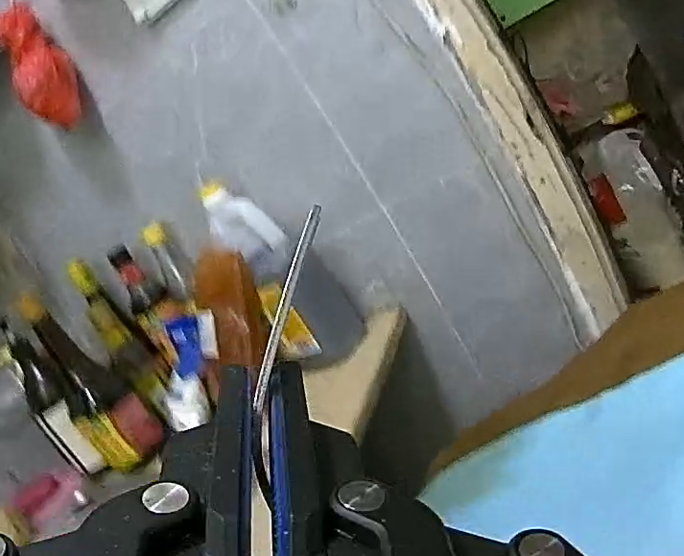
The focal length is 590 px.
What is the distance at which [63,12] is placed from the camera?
0.672m

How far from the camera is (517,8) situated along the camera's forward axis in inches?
60.87

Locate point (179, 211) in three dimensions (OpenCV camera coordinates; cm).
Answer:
(-21.7, -8.8, 76.8)

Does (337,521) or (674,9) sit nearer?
(337,521)

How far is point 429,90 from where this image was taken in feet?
2.025

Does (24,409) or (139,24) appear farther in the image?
(24,409)

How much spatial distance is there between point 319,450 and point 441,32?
57.8 cm

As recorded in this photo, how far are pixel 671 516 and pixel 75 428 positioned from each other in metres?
0.694

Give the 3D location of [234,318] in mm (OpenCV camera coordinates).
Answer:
(-119, 46, 653)

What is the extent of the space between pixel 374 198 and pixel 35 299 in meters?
0.438

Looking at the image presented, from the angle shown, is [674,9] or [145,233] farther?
[674,9]

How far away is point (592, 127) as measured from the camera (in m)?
1.594

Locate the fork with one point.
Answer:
(288, 293)

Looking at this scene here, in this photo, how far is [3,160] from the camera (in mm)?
818

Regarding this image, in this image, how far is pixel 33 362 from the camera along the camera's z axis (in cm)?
72.3

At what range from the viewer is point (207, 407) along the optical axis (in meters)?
0.699

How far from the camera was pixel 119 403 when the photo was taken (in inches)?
27.22

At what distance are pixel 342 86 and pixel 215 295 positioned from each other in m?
0.280
